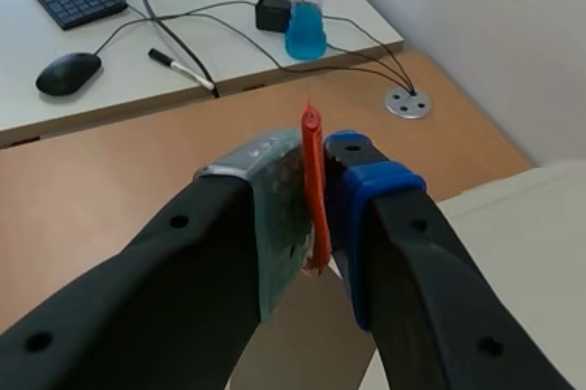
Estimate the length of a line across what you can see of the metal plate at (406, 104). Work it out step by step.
Real size ≈ 7.3 cm
Edge pixels: (384, 101), (430, 105)
Apparent size = sqrt((430 - 384)^2 + (105 - 101)^2) = 46 px
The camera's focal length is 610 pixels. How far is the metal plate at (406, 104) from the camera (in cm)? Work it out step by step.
Depth = focal length * real size / apparent size = 610 * 7.3 / 46 = 96.8 cm
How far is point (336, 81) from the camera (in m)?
0.974
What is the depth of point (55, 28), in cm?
97.4
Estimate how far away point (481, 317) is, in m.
0.070
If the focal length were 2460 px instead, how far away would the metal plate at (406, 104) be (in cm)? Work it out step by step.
Depth = focal length * real size / apparent size = 2460 * 7.3 / 46 = 390.4 cm
